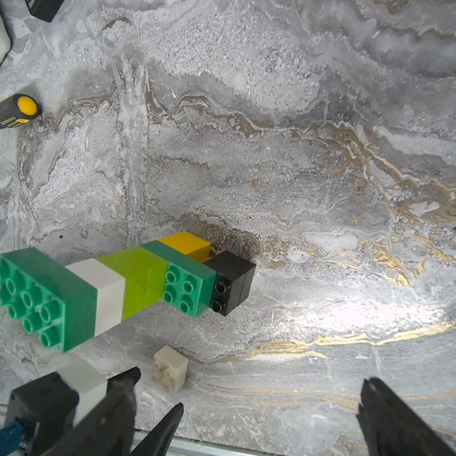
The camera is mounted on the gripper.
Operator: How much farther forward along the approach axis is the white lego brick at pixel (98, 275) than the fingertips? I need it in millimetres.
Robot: roughly 85 millimetres
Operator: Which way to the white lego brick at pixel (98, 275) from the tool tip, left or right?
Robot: left
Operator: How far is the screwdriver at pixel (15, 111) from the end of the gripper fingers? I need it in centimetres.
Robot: roughly 39.0 centimetres
